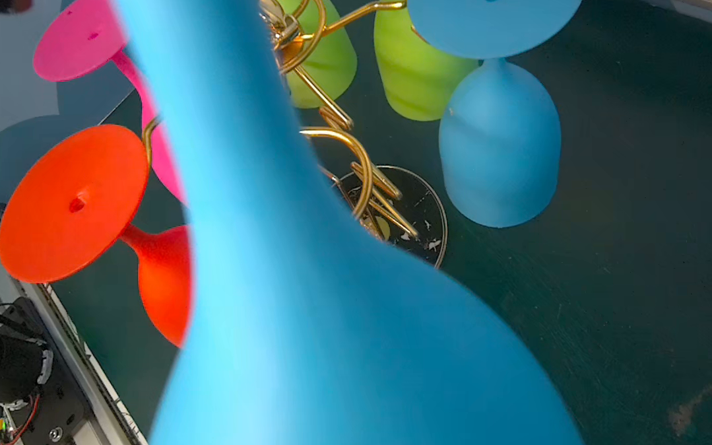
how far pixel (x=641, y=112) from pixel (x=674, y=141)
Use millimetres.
about 43 mm
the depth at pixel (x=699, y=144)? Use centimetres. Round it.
about 43 cm
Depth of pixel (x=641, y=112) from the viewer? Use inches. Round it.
about 18 in
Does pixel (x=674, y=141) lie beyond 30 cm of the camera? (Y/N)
Y
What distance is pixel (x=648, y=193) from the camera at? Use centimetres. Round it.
about 43 cm
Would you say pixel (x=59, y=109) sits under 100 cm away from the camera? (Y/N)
Y
